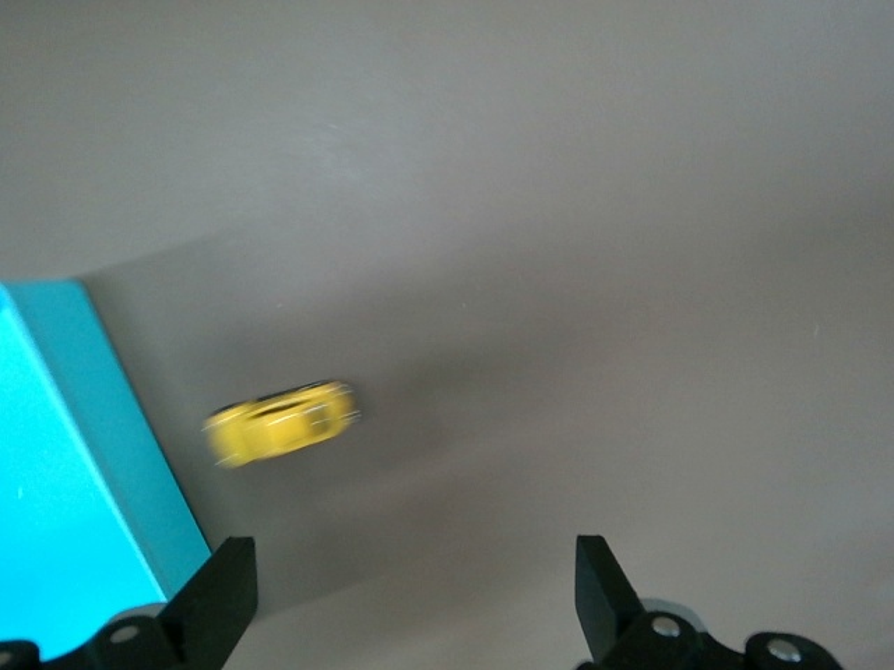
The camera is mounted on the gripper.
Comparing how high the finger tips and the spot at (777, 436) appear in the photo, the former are lower.
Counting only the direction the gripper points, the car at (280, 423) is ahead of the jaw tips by 23.8 cm.
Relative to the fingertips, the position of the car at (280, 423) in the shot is higher.
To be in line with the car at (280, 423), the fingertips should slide 11.8 cm left.
